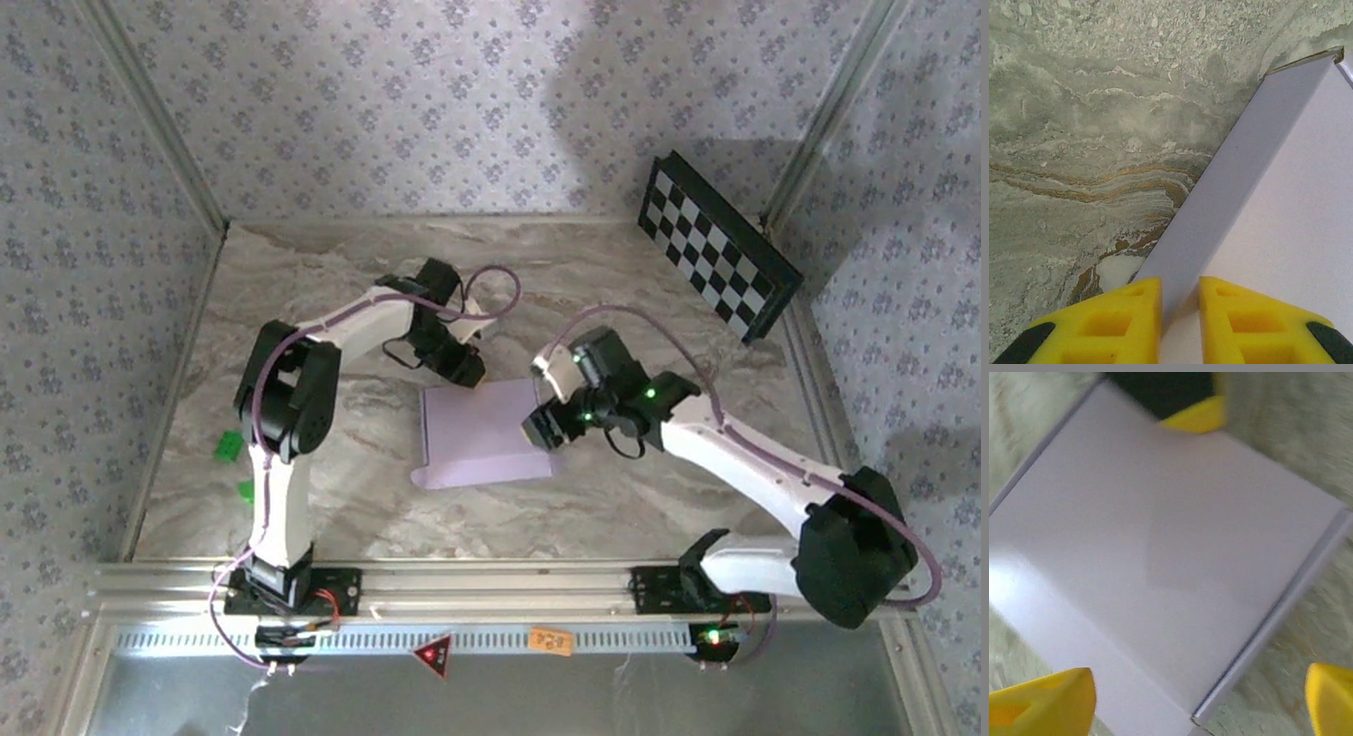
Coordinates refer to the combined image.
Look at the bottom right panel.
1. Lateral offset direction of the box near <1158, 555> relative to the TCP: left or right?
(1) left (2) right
1
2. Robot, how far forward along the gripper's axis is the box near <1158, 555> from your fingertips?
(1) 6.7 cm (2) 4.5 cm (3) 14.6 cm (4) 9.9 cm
4
